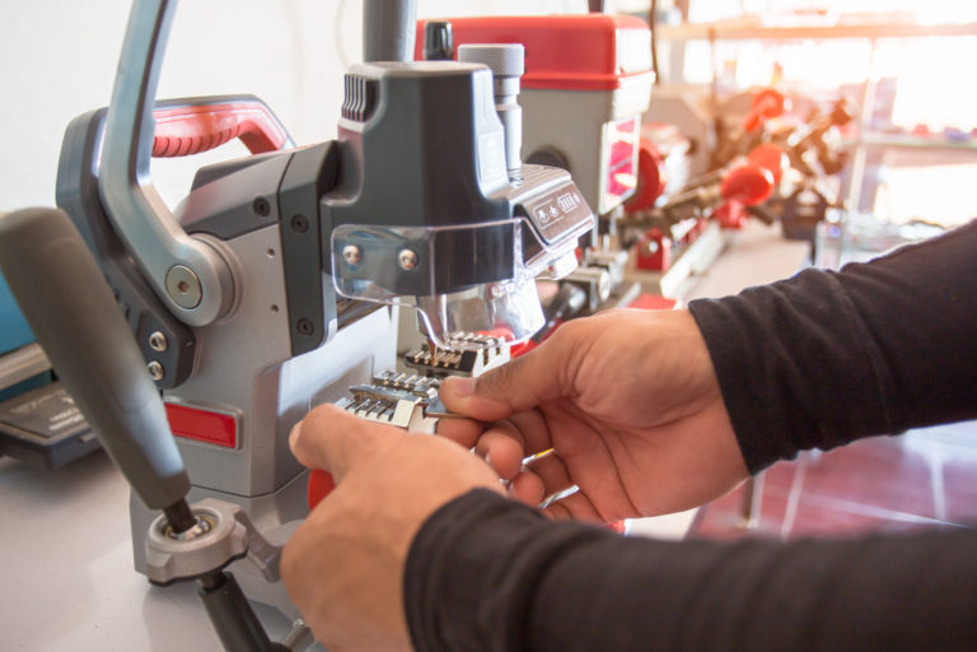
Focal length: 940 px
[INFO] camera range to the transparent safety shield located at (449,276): 49cm
